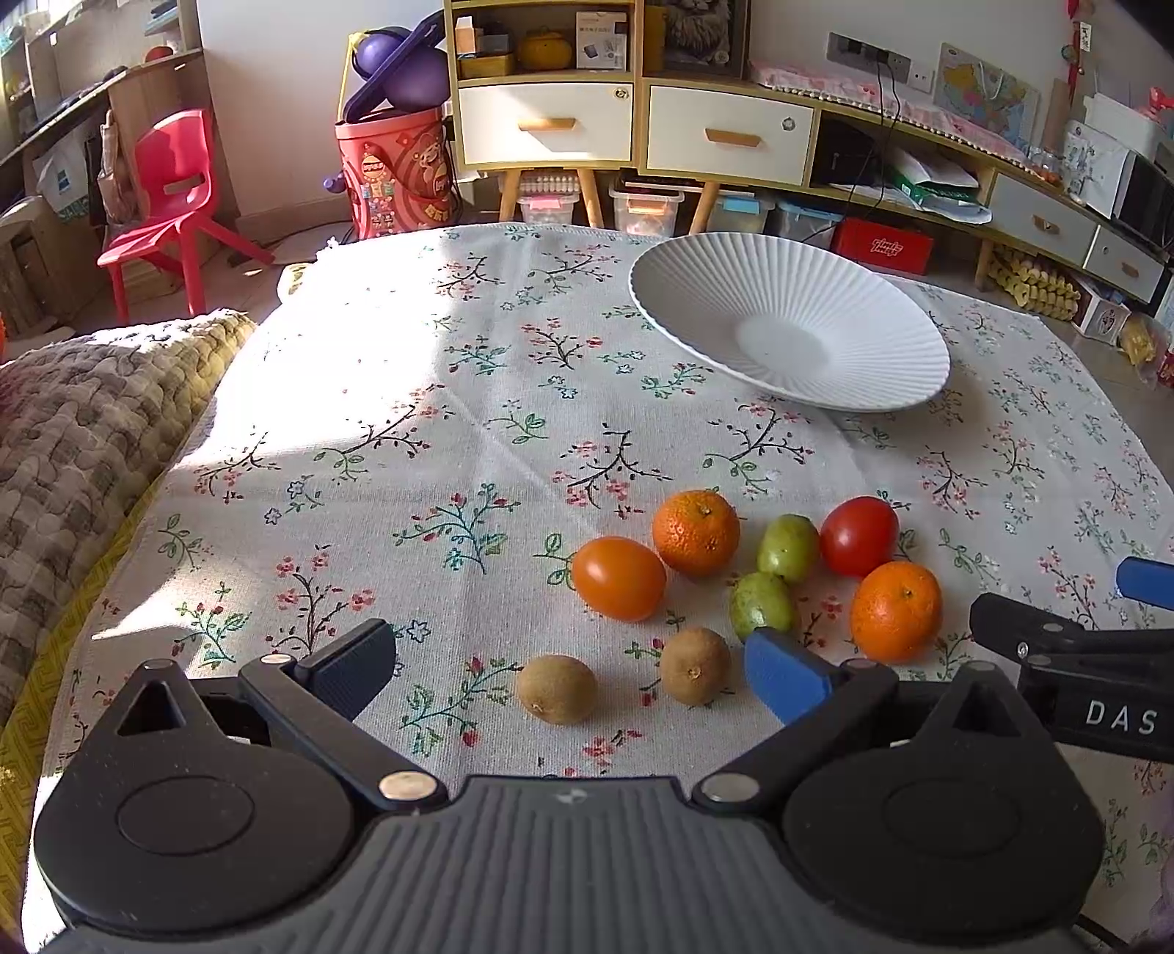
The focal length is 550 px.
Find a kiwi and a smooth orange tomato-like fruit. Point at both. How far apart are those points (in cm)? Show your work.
Kiwi: at (556, 690), depth ~ 17.1 cm
Smooth orange tomato-like fruit: at (617, 574), depth ~ 19.5 cm
Offset across the image ~ 4.1 cm
Depth offset = 19.5 - 17.1 = 2.4 cm
Total distance = sqrt(offset across the image**2 + depth offset**2) = sqrt(4.1**2 + 2.4**2) = 4.8 cm
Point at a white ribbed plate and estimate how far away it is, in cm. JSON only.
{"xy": [792, 319], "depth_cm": 34.3}
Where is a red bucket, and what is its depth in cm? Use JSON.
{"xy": [397, 173], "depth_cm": 99.1}
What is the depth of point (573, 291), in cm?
37.3
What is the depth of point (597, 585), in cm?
19.7
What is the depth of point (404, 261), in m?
0.385
